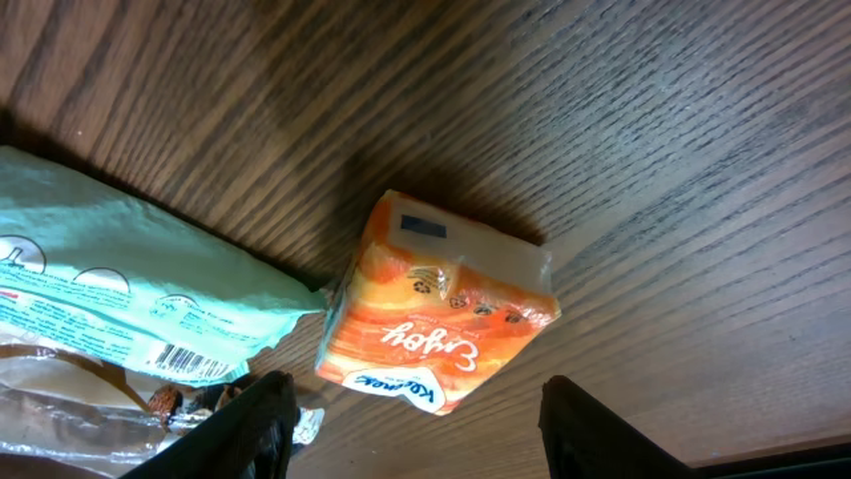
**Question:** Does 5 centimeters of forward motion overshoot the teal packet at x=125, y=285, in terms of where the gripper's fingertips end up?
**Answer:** yes

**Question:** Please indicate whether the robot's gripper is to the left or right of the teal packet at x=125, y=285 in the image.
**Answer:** right

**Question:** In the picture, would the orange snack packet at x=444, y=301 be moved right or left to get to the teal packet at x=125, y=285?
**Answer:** left

